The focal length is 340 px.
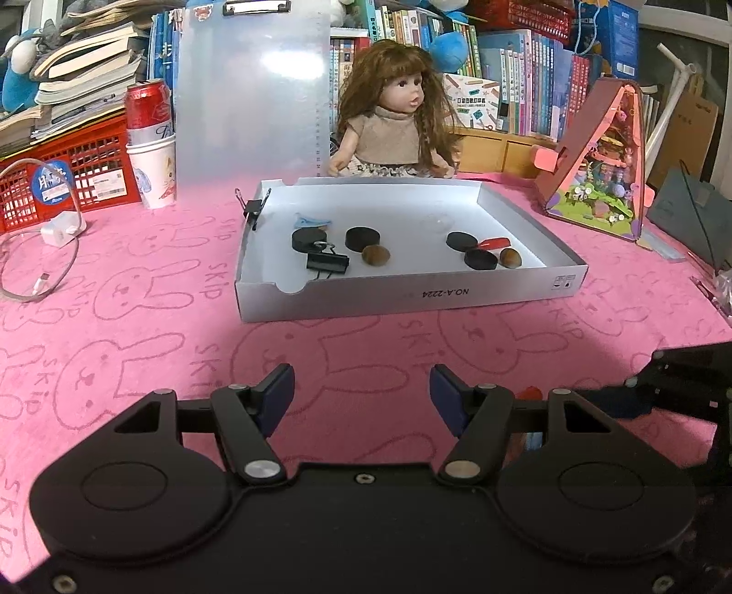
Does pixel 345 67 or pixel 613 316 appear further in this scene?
pixel 345 67

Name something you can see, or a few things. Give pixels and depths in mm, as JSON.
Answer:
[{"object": "black binder clip", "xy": [327, 263], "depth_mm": 285}, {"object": "pink triangular toy house", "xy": [604, 165], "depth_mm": 404}, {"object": "doll", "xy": [394, 114], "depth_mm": 436}, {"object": "white cardboard box", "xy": [412, 293], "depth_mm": 244}, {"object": "translucent clipboard", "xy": [252, 87], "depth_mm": 404}, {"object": "red basket", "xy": [118, 151], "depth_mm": 396}]

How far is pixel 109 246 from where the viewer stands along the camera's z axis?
0.322 m

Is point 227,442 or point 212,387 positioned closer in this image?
point 227,442

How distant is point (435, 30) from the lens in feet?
1.603

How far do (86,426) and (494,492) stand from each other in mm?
220

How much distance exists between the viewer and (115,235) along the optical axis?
0.346 meters

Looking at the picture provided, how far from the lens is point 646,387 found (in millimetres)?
125

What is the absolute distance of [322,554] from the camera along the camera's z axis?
3.9cm

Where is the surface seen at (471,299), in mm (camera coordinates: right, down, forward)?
(84, 9, 259)

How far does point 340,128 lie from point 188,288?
326mm

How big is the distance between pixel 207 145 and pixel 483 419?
480 millimetres

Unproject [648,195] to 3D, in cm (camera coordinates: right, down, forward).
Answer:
(47.2, -15.4, 40.6)

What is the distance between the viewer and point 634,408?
12.8 centimetres

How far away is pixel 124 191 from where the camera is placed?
432 mm

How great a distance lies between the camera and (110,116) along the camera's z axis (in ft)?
1.141

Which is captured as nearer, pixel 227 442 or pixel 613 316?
pixel 227 442

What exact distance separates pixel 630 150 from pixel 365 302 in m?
0.474
